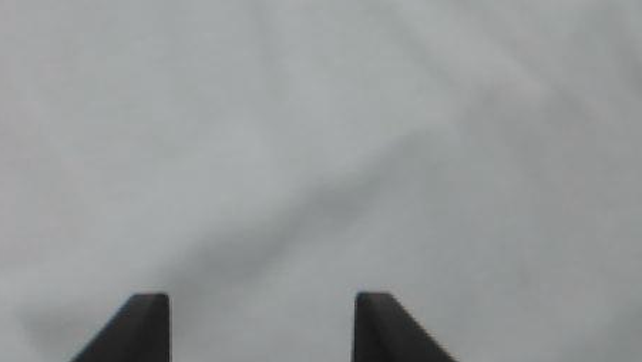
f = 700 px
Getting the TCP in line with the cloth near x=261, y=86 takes 1 millimeter to the left and 20 millimeters up.
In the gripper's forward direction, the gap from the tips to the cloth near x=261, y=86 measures 94 millimeters.
